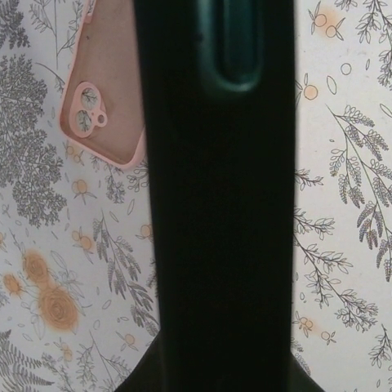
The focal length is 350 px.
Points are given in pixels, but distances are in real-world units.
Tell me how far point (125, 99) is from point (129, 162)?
45mm

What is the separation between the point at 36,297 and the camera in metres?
0.334

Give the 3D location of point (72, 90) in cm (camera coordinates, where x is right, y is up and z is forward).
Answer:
(-9.4, 8.1, 27.3)

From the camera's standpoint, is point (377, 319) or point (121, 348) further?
point (121, 348)

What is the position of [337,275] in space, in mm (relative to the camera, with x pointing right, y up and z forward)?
(90, -51, 221)

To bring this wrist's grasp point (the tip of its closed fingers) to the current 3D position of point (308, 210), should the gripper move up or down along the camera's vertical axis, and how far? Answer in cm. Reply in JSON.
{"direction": "up", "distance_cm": 2.5}

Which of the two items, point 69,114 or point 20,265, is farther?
point 20,265

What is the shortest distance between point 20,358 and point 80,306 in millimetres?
110

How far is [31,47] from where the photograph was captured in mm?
283

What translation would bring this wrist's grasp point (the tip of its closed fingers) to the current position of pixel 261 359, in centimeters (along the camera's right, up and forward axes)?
(0.1, 1.6, -5.6)

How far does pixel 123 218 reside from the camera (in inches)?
10.96

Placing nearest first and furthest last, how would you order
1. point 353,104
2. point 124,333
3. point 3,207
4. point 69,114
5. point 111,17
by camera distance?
point 353,104 → point 111,17 → point 69,114 → point 124,333 → point 3,207

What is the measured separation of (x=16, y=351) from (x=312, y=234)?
31.9cm

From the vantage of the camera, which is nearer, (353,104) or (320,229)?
(353,104)

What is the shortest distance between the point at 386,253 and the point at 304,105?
0.334ft

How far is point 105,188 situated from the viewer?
0.280m

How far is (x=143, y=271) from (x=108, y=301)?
48mm

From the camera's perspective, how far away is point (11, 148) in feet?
1.023

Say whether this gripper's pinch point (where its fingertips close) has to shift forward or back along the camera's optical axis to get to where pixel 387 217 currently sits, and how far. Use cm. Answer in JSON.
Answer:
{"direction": "forward", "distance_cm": 10.9}

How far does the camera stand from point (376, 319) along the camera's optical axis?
217mm

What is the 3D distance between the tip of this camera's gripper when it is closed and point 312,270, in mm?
150

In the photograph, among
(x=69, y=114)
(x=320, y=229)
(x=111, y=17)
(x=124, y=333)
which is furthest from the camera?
(x=124, y=333)

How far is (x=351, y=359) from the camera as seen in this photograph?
0.228 metres

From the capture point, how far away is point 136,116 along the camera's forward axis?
0.253 metres

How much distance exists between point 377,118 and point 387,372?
160mm

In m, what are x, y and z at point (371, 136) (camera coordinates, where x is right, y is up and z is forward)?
(0.101, 0.034, 0.199)

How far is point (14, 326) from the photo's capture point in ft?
1.166
